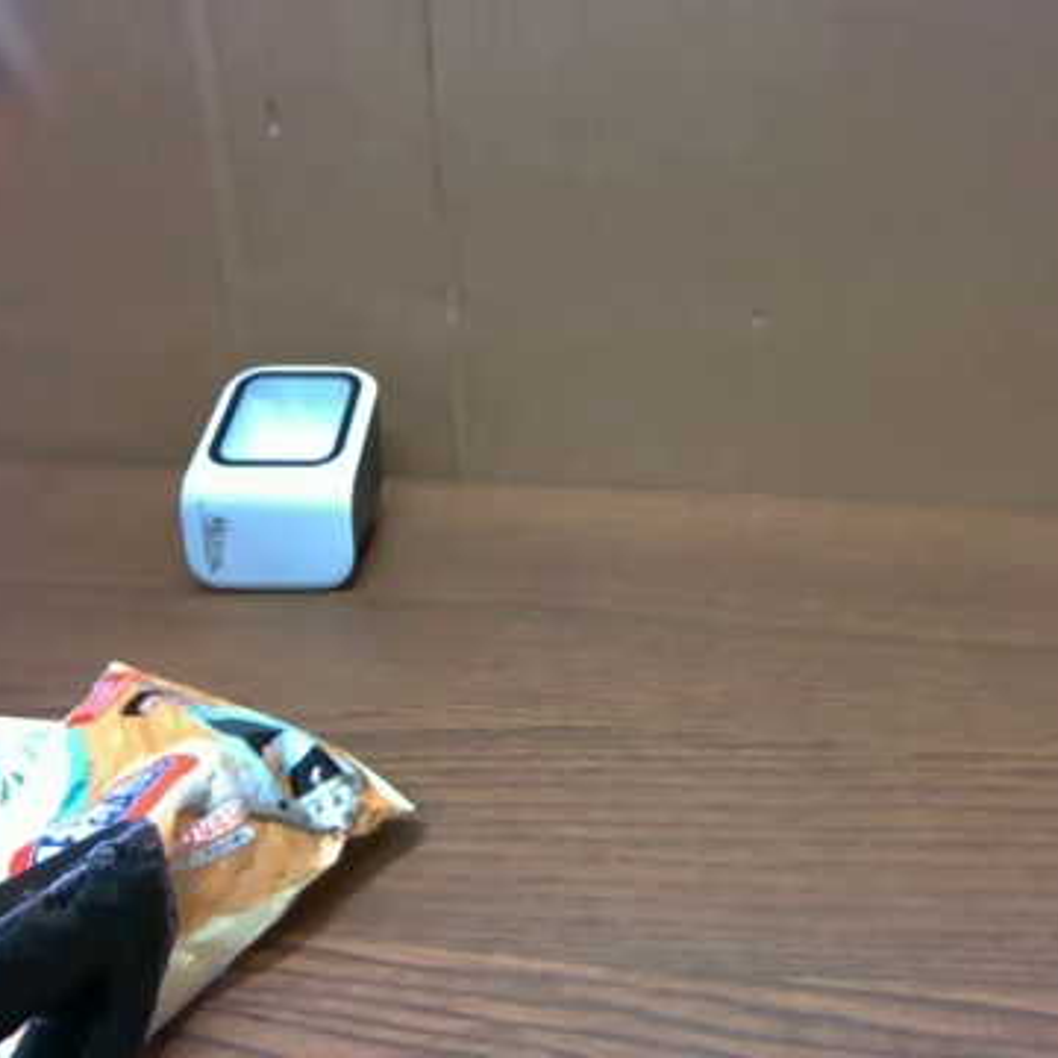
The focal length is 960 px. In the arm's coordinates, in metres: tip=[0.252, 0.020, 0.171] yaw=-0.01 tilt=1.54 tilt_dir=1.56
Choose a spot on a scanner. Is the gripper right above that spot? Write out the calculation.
Scanner: pixel (286, 477)
Where the gripper would land: below the picture
Error right in the picture ≈ -0.179 m
Error up in the picture ≈ 0.380 m
Picture right, in the arm's axes = (cos(yaw), sin(yaw)) = (cos(-0.01), sin(-0.01)) = (1.000, -0.010)
Picture up, in the arm's axes = (-sin(yaw), cos(yaw)) = (0.010, 1.000)
Move = error right × picture right + error up × picture up = -0.179 × (1.000, -0.010) + 0.380 × (0.010, 1.000) = (-0.175, 0.382) m
Goal = tip + move = (0.252, 0.020) + (-0.175, 0.382) = (0.077, 0.402) m
Length of the move = √((-0.175)² + 0.382²) = 0.420 m
Lined up (within 0.02 m)? 0.420 ≥ 0.02, so no
